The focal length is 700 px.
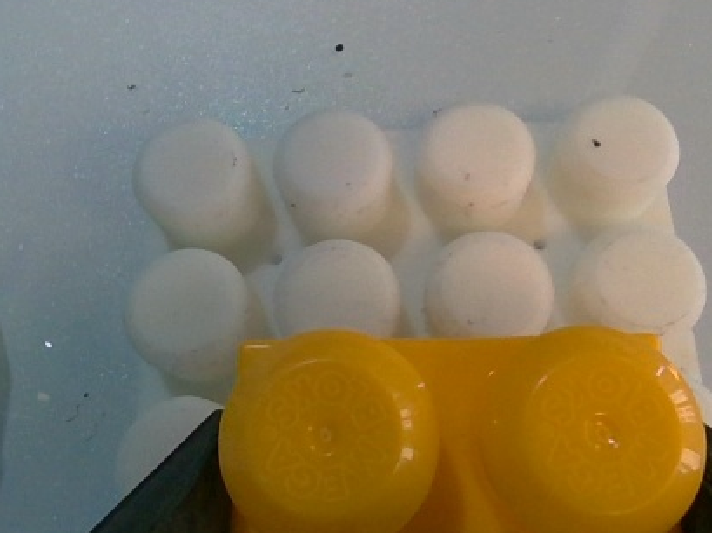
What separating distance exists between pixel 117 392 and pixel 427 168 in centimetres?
9.0

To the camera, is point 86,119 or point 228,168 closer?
point 228,168

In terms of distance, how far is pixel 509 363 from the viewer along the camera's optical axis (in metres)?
0.084

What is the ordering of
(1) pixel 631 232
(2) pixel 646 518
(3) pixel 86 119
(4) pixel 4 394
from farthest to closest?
1. (3) pixel 86 119
2. (4) pixel 4 394
3. (1) pixel 631 232
4. (2) pixel 646 518

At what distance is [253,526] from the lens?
0.088 m

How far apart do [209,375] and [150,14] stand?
0.112 meters

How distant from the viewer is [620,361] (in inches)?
3.09

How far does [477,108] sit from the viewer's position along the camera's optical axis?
0.504 ft

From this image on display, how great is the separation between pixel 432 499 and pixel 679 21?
0.535ft

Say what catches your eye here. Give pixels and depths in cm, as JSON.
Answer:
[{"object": "yellow block", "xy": [460, 446], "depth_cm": 8.7}]

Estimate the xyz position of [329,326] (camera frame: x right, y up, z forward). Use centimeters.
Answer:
(-0.5, -1.2, 14.2)

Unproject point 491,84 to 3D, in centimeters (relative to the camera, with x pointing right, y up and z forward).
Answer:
(3.7, 4.9, 18.7)

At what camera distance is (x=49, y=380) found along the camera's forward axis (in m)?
0.169

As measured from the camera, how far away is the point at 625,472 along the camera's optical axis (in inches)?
2.92

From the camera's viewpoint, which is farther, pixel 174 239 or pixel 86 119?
pixel 86 119

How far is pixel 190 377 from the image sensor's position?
0.485 feet

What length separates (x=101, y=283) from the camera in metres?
0.176

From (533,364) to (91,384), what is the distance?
0.402 feet
